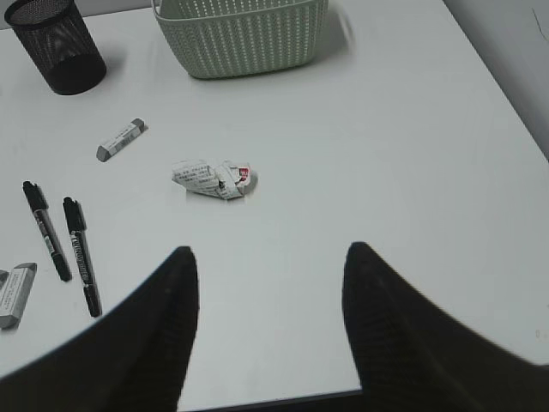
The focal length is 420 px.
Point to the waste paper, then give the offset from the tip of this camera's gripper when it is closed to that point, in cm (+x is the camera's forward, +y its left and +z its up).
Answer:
(214, 178), offset (28.0, 5.7, 3.6)

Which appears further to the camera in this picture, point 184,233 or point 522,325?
point 184,233

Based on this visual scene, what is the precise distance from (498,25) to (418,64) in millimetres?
104

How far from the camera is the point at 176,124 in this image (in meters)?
0.50

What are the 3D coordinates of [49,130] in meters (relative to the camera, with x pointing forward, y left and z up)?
(0.513, 0.274, 0.073)

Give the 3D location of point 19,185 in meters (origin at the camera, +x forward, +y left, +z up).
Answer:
(0.459, 0.278, 0.005)

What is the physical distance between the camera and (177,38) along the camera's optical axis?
1.614ft

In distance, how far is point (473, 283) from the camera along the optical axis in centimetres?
34.3

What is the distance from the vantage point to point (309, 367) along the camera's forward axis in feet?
1.04

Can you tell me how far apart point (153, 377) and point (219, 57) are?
478 millimetres

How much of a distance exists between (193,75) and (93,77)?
0.13m

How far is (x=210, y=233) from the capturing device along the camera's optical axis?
1.303ft

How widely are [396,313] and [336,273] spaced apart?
0.924 feet

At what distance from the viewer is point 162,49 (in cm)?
59.7

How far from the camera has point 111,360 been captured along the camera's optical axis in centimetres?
6.7

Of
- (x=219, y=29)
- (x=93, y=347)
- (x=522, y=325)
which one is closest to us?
(x=93, y=347)

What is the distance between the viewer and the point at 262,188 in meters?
0.42

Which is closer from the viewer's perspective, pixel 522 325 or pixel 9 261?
pixel 522 325
